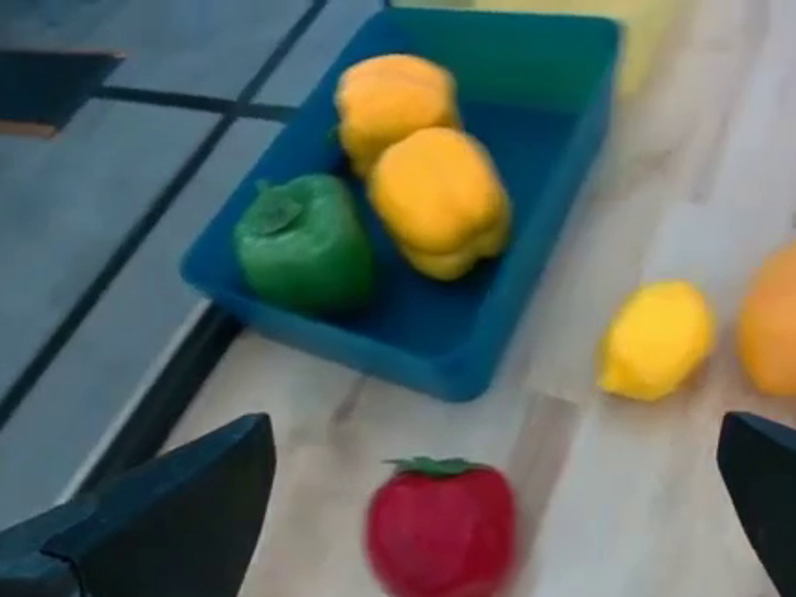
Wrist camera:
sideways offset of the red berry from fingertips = left: 0.4 inches
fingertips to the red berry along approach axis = 3.9 inches
